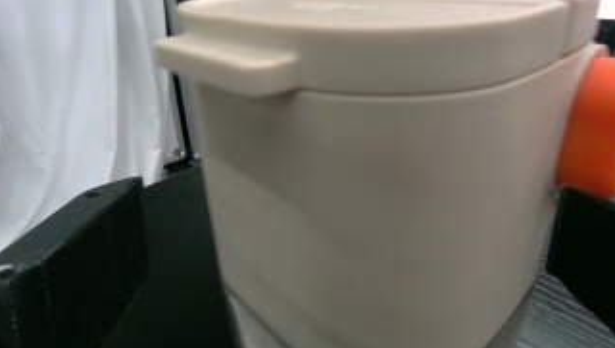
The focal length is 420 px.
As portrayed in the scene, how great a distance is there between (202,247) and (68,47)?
1596 millimetres

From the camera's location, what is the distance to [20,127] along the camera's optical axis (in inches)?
58.13

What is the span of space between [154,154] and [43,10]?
645 mm

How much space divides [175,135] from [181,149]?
7.2 cm

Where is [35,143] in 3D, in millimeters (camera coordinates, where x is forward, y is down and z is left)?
(1526, -113, 998)

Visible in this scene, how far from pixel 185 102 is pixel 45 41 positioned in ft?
1.926

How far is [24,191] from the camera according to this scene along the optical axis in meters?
1.547

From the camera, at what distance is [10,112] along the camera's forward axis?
4.735 feet

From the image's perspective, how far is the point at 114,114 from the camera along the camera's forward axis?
5.204 feet

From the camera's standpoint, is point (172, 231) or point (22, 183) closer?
point (172, 231)

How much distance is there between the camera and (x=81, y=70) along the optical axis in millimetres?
1532

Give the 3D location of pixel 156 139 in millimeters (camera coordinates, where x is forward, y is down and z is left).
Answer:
(1744, -145, 630)

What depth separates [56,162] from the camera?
5.164 feet

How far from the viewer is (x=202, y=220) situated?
24.6cm

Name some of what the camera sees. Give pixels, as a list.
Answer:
- round orange foam-like knob (610, 125)

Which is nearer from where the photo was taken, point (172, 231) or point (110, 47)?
point (172, 231)

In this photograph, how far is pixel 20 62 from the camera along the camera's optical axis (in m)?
1.429
